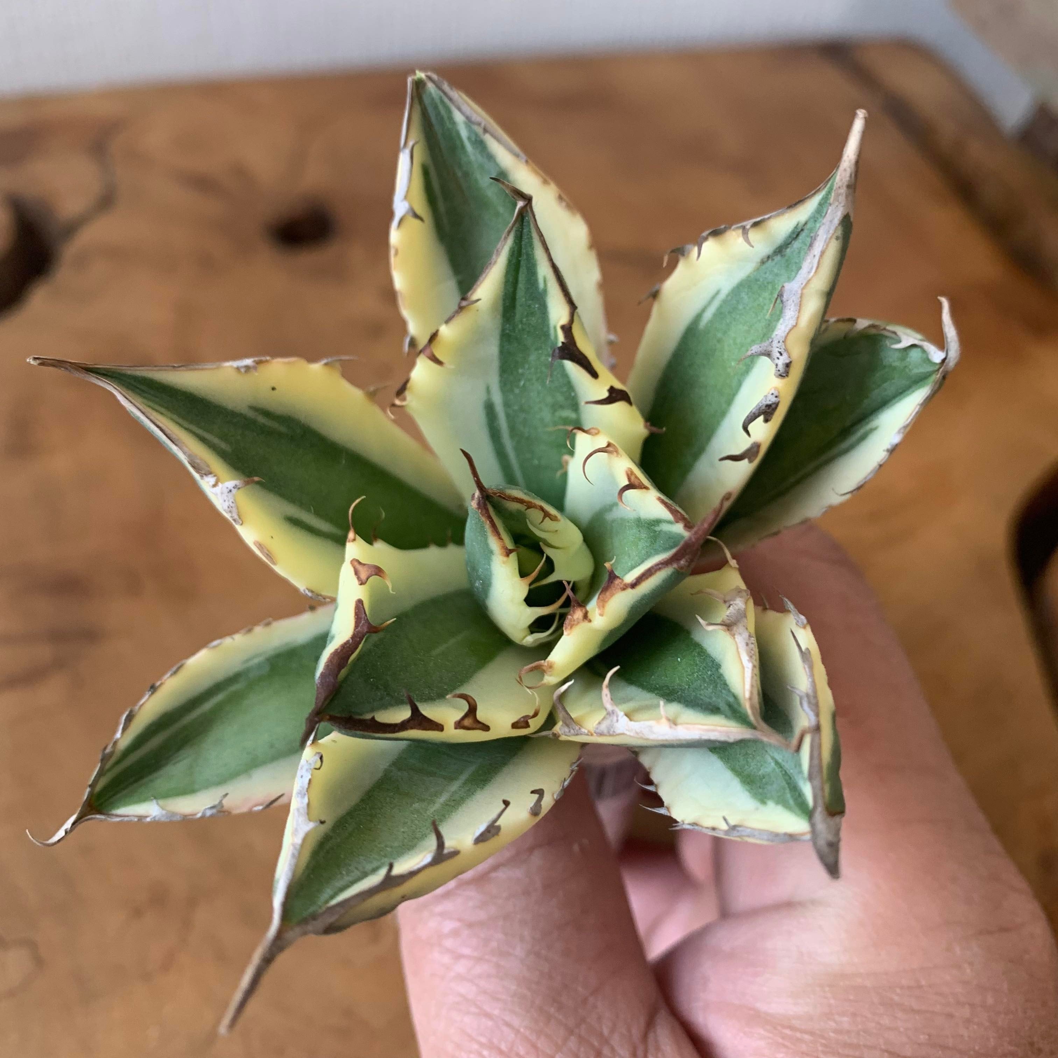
Check the length of the central leaf rosette seen at (517, 537). (in cm) Format: JSON
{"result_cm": 10.0}
the agave leaf seen at (288, 456), width
(in cm) Format: JSON
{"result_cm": 1.9}
Give an estimate of the distance between the central leaf rosette seen at (517, 537) and the agave leaf seen at (288, 456). (in cm) Format: JSON
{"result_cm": 2.3}
If I'm looking through this camera, how far away is the agave leaf seen at (288, 456)? (in cm) Format: JSON
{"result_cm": 13.7}
